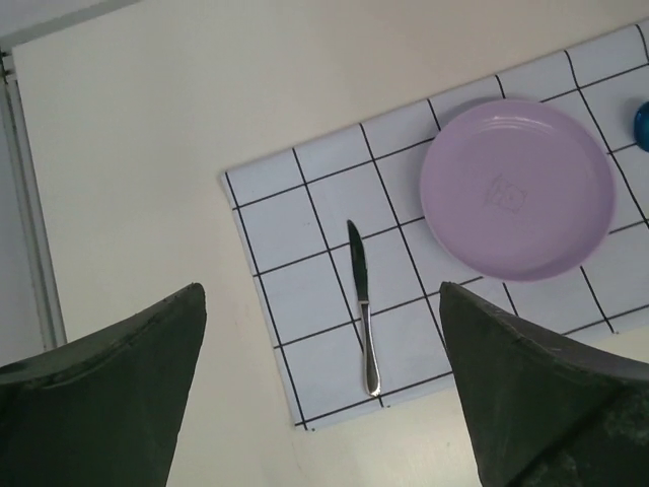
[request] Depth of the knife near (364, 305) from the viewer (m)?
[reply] 0.428 meters
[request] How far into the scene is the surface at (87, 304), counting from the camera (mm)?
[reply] 460 millimeters
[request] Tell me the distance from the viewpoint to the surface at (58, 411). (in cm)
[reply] 6.8 centimeters
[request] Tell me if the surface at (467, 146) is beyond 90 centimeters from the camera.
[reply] no
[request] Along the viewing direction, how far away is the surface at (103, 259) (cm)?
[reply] 46.7 centimeters
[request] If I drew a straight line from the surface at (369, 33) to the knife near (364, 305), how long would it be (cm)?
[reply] 32.8 centimeters
